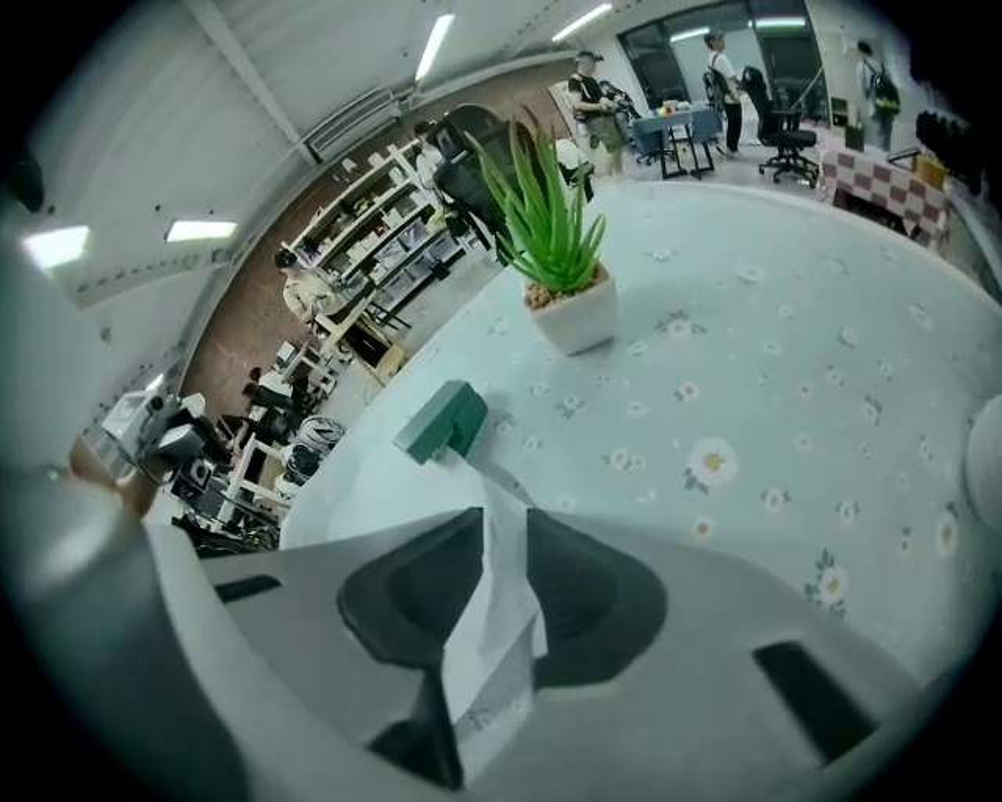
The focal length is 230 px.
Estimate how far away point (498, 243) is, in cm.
114.5
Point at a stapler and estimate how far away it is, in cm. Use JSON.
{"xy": [442, 420], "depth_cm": 14.3}
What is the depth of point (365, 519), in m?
0.160
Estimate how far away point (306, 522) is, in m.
0.213
